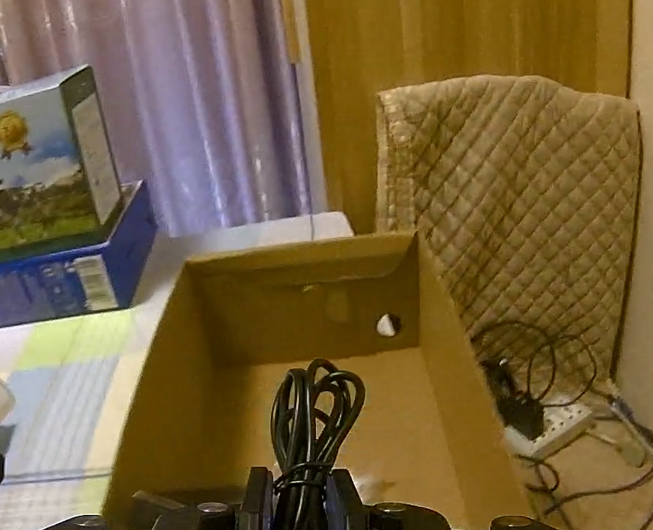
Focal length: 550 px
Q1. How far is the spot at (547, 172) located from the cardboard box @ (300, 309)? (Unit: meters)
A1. 0.470 m

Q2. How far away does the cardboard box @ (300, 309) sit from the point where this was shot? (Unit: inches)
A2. 20.2 in

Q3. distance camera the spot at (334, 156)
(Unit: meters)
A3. 0.805 m

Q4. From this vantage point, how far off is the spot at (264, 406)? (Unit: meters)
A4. 0.492 m

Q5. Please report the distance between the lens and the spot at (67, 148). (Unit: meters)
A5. 0.567 m

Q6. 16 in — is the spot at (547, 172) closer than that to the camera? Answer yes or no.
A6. No

